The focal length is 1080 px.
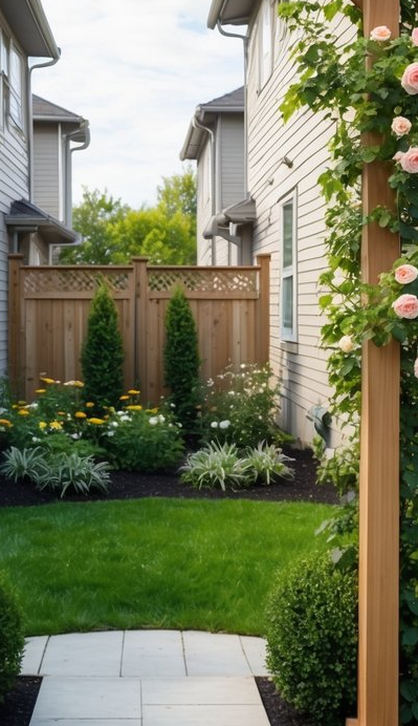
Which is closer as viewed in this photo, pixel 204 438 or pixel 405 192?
pixel 405 192

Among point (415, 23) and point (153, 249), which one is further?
point (153, 249)

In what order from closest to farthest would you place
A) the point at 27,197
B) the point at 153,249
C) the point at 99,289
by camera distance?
the point at 99,289 → the point at 27,197 → the point at 153,249

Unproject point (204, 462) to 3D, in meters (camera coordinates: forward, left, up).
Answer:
(8.86, 0.04, -0.79)

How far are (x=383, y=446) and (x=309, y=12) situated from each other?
173 centimetres

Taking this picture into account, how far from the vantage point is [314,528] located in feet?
22.4

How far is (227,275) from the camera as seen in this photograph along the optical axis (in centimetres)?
1188

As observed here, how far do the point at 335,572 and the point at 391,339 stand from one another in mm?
973

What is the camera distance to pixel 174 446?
31.5 ft

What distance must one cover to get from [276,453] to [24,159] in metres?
7.43

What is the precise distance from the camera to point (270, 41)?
463 inches

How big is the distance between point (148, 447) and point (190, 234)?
27.4 m

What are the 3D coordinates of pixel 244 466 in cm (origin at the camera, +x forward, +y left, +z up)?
(878, -28, -81)

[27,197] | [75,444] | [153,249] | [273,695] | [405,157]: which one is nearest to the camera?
[405,157]

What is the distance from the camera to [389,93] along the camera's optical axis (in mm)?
3473

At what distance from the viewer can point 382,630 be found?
369 centimetres

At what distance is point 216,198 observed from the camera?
1899 centimetres

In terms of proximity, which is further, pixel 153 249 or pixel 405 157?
pixel 153 249

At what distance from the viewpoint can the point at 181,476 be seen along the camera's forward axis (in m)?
8.97

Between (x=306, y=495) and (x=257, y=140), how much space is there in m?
6.51

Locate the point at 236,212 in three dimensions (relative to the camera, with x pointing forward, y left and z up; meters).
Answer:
(14.23, -0.36, 1.99)

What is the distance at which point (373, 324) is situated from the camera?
141 inches

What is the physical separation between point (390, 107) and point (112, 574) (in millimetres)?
3186
